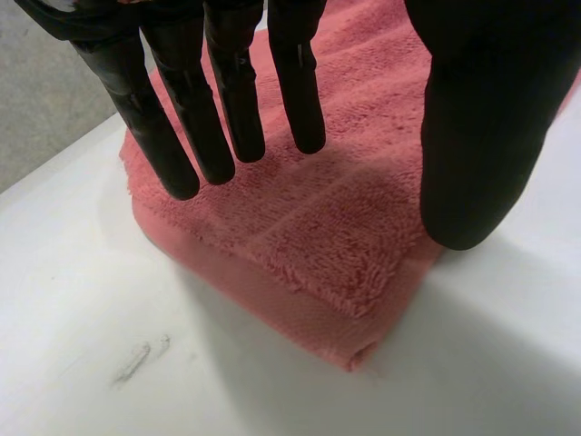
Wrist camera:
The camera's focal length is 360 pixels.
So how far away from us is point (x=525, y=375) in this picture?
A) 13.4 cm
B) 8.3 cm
B

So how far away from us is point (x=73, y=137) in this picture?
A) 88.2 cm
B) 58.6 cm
B

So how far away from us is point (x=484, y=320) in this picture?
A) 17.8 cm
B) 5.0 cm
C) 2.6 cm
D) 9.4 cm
D

